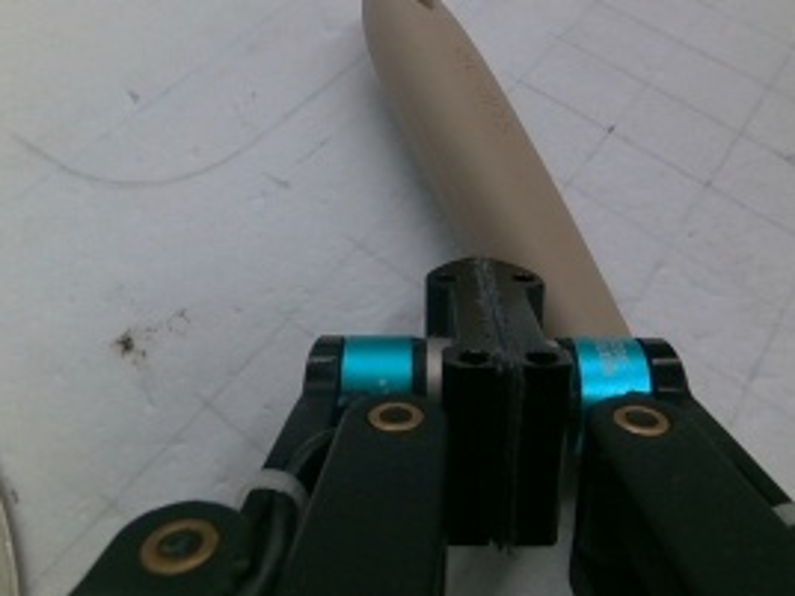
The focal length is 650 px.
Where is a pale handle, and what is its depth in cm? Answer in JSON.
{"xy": [505, 206], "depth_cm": 9.7}
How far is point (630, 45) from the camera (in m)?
0.16
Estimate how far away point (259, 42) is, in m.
0.15
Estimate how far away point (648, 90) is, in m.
0.15
